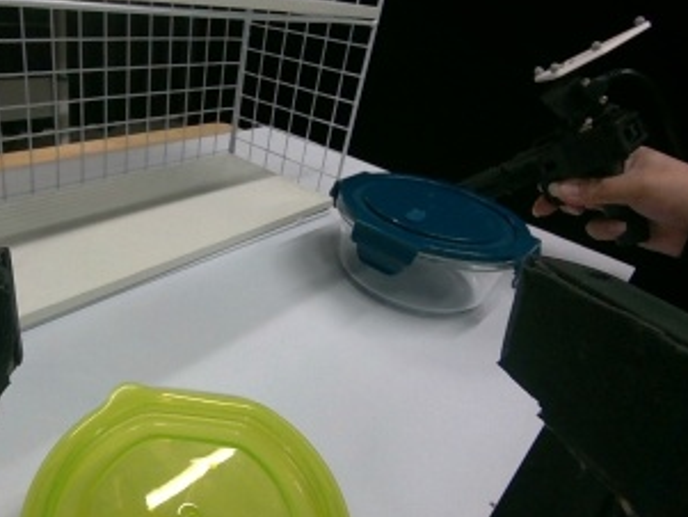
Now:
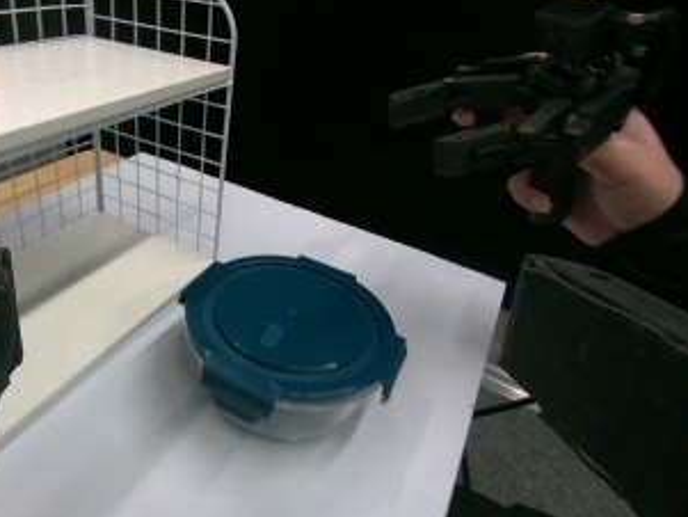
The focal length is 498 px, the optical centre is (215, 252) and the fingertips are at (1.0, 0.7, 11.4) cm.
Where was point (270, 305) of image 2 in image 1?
[415, 198]
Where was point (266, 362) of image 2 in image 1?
[410, 228]
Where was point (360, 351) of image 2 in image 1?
[495, 238]
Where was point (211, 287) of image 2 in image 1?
[362, 183]
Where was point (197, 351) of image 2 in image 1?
[348, 219]
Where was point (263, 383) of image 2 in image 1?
[408, 238]
